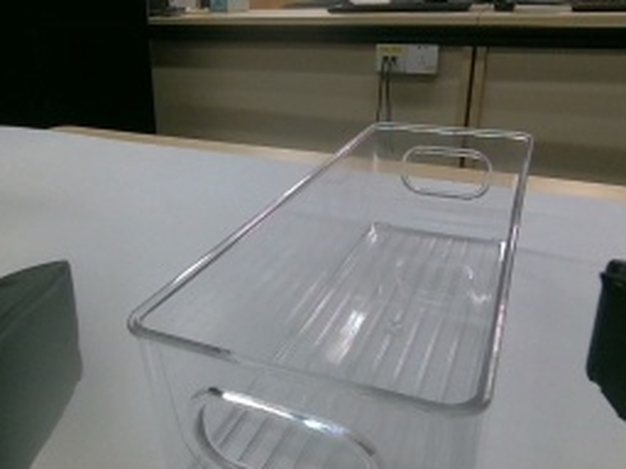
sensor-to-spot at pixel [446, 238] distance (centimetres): 36.3
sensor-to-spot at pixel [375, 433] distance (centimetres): 13.2
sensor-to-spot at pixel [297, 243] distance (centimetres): 25.7
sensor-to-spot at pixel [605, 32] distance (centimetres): 131.7
